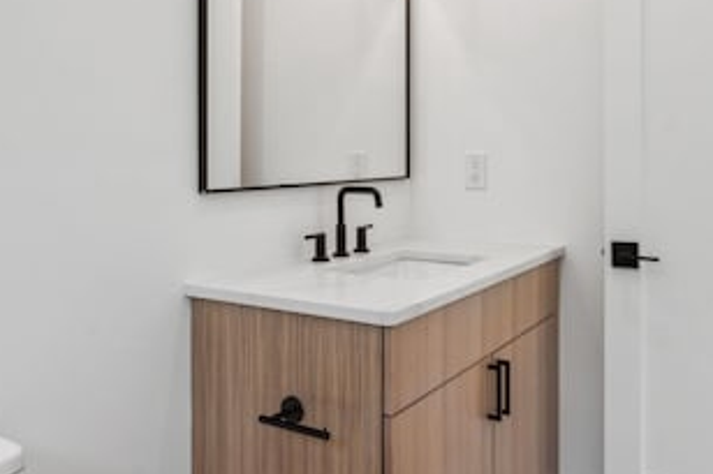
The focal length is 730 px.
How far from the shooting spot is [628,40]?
205cm

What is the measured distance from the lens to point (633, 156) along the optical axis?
208 centimetres

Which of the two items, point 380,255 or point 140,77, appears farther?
point 380,255

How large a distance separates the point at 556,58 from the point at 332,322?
1.29m

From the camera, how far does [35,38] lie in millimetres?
1379

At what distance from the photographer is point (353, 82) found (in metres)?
2.25

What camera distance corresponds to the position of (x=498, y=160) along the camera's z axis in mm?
2443

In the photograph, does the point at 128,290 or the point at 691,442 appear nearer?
the point at 128,290

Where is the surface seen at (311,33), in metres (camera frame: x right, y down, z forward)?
(-0.13, -0.59, 2.07)

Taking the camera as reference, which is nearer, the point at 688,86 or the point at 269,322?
the point at 269,322

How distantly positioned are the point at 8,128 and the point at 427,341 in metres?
0.93

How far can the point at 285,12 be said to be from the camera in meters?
1.96

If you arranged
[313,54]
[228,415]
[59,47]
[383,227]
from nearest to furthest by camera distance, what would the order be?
[59,47], [228,415], [313,54], [383,227]

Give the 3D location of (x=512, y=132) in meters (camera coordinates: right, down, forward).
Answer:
(0.53, -0.35, 2.41)

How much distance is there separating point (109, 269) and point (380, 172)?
1074mm

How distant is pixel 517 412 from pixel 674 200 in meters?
0.75

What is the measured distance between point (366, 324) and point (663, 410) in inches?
45.0

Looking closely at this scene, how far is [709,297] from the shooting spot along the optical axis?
203 centimetres

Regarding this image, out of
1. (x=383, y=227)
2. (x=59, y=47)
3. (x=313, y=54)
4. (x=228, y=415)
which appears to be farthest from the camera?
(x=383, y=227)

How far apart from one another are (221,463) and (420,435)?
0.47m

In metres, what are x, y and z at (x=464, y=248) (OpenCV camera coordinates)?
(0.35, 0.03, 2.37)

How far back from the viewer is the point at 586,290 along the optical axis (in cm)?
234

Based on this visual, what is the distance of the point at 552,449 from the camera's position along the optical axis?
2391mm
